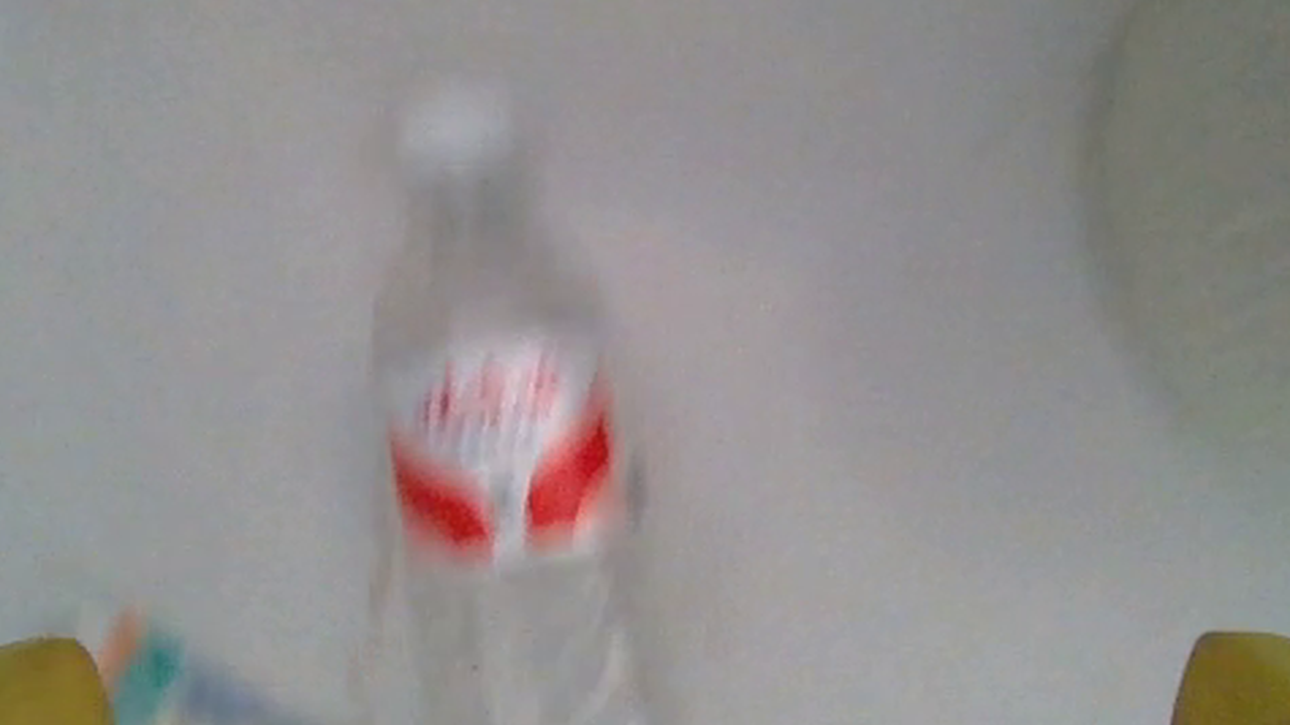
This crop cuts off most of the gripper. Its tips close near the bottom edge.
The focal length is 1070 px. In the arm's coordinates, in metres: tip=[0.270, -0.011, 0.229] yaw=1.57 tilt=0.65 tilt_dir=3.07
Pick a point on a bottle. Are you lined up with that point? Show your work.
Bottle: at (490, 348)
Going straight down, the gripper lands at: (600, 577)
Offset right in the picture ≈ -0.026 m
Offset up in the picture ≈ 0.054 m
Picture right, in the arm's axes = (cos(yaw), sin(yaw)) = (cos(1.57), sin(1.57)) = (0.001, 1.000)
Picture up, in the arm's axes = (-sin(yaw), cos(yaw)) = (-1.000, 0.001)
Move = offset right × picture right + offset up × picture up = -0.026 × (0.001, 1.000) + 0.054 × (-1.000, 0.001) = (-0.054, -0.026) m
Goal = tip + move = (0.270, -0.011) + (-0.054, -0.026) = (0.216, -0.037) m
Distance to move = √((-0.054)² + (-0.026)²) = 0.060 m
Lined up (within 0.02 m)? 0.060 ≥ 0.02, so no
